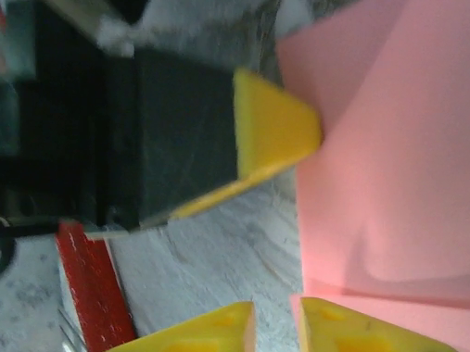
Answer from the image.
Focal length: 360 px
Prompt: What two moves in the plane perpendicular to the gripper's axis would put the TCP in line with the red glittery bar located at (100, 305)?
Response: left: 15.3cm / down: 16.3cm

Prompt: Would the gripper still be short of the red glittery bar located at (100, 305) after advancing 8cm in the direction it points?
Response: yes

